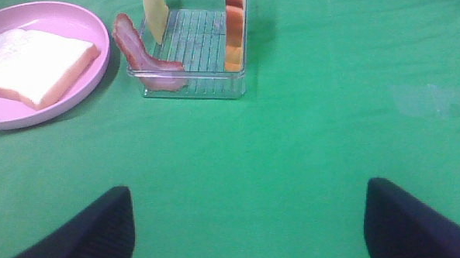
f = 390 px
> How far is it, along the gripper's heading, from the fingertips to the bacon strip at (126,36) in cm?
33.2 cm
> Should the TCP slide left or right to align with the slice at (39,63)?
left
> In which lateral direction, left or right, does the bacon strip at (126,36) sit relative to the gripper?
left
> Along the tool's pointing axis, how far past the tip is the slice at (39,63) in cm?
36.2 cm
